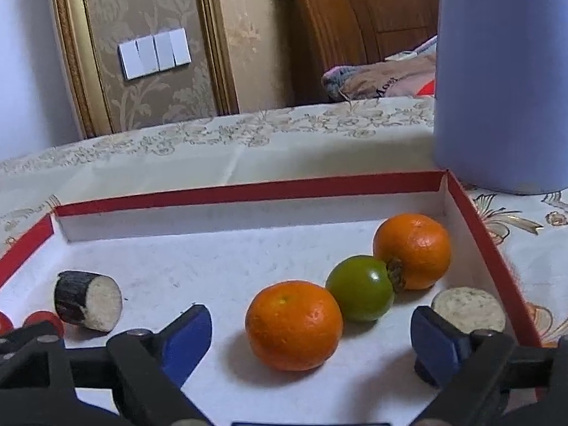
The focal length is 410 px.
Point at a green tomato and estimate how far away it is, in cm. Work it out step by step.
Pixel: (361, 286)
Edges: (346, 259), (380, 317)
Apparent size = √((380 − 346)² + (317 − 259)²) = 67 px
True size ≈ 3.3 cm
Depth = focal length × true size ÷ apparent size = 410 × 3.3 ÷ 67 = 20.2 cm
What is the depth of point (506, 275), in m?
0.179
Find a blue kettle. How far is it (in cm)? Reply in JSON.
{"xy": [517, 91], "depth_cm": 28.1}
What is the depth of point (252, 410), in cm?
16.8
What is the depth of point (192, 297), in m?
0.241
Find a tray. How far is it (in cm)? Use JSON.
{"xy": [210, 246], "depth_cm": 28.7}
